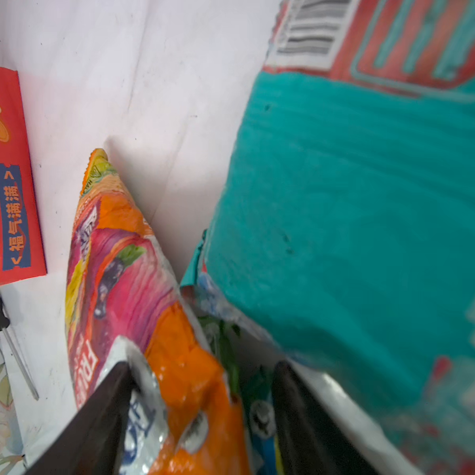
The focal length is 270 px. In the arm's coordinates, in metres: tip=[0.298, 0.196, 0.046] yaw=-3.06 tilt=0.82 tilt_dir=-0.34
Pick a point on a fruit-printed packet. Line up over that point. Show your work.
Fruit-printed packet: pixel (183, 434)
Spot straight below the gripper: (196, 376)
Error right in the image: about 0.010 m, ignoring height (the point only appears left of the landing spot because of the viewpoint)
Error up in the image: about -0.005 m
Image right, in the arm's axes = (cos(yaw), sin(yaw)) = (cos(-3.06), sin(-3.06)) = (-0.997, -0.082)
Image up, in the arm's axes = (-sin(yaw), cos(yaw)) = (0.082, -0.997)
Move = error right * image right + error up * image up = 0.010 * (-0.997, -0.082) + (-0.005) * (0.082, -0.997) = (-0.010, 0.004) m
Target = tip + move = (0.298, 0.196) + (-0.010, 0.004) = (0.288, 0.200) m
Distance to move = sqrt((-0.010)^2 + 0.004^2) = 0.011 m
Lined up before the move (within 0.02 m)? 0.011 < 0.02, so yes
